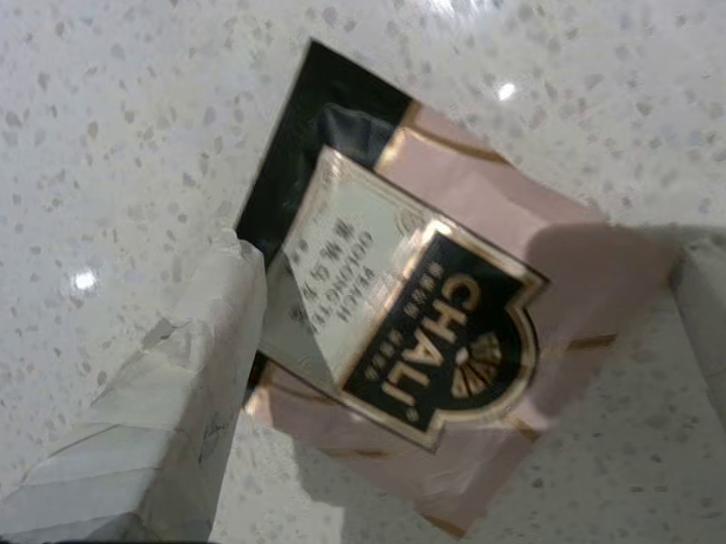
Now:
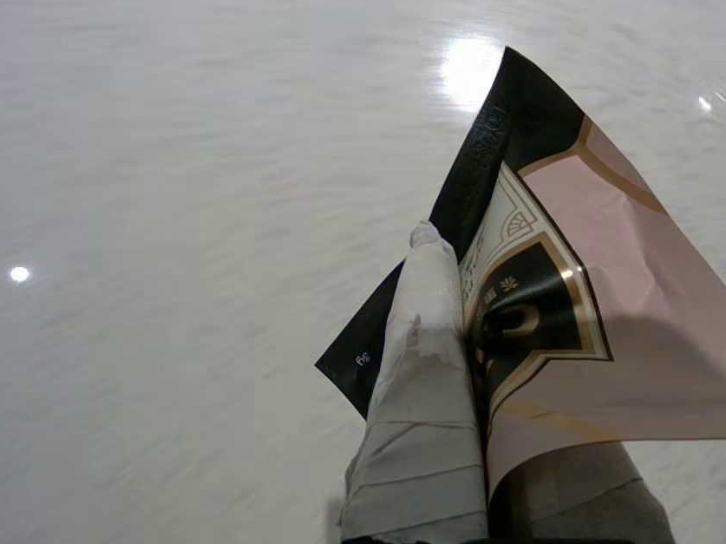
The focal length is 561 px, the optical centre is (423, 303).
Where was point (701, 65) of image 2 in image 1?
[456, 32]
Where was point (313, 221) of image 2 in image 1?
[59, 342]
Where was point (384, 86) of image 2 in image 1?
[73, 164]
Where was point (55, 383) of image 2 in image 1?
out of view
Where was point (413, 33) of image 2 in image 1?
[80, 86]
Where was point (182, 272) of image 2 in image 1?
out of view
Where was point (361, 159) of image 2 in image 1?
[80, 260]
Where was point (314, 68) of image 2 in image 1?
out of view
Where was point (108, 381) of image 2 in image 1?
out of view
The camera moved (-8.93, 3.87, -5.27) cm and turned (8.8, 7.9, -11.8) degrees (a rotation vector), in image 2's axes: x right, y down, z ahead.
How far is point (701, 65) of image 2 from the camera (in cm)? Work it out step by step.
Match in image 1: (456, 32)
Lens distortion: small
Without the rotation = (456, 32) rotated by (-8.8, -7.9, 11.8) degrees = (422, 136)
Parallax in x = 422 - 701 = -279 px
Pixels from centre = 422 - 423 = -1 px
Depth = (focal length * move right - pixels from centre * move ahead) / parallax = (561 * (-8.93) - (-1) * (-5.27)) / (-279) = (-5009.73 - 5.27) / (-279) = -5015 / (-279) = 18.0 cm
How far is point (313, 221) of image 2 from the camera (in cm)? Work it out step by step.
Match in image 1: (59, 342)
Lens distortion: small
Without the rotation = (59, 342) rotated by (-8.8, -7.9, 11.8) degrees = (-78, 345)
Parallax in x = -78 - 313 = -391 px
Pixels from centre = -78 - 423 = -501 px
Depth = (focal length * move right - pixels from centre * move ahead) / parallax = (561 * (-8.93) - (-501) * (-5.27)) / (-391) = (-5009.73 - 2640.27) / (-391) = -7650 / (-391) = 19.6 cm
